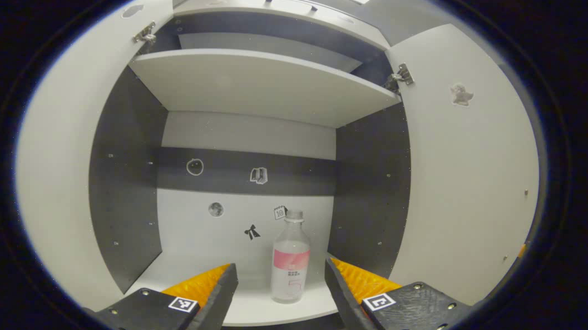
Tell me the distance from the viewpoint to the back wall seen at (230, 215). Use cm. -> The depth is 40.5 cm.
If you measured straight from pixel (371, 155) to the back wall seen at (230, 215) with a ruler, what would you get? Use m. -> Roughly 0.378 m in a straight line.
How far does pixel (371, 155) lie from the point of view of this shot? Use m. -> Depth: 0.389 m.
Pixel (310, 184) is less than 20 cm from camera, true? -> no
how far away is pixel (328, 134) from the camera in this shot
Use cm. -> It's roughly 53.4 cm from the lens.
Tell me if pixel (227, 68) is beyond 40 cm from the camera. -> no
